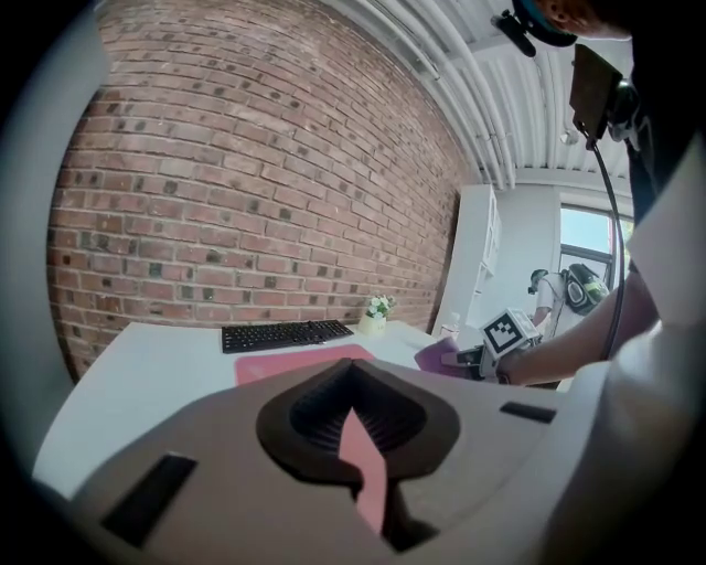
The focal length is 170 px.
The distance between the lens and the brick wall near x=254, y=199 is forty-four centimetres.
The z-distance from the camera to the point at x=225, y=295 is forty-five centimetres.
Out of the point at x=339, y=351 and the point at x=349, y=160, closest to the camera is the point at x=339, y=351.
The distance of the point at x=349, y=160 from the brick wall near x=254, y=199 is about forty-one centimetres.
The range from the camera to the point at x=355, y=275 is seventy-six centimetres.
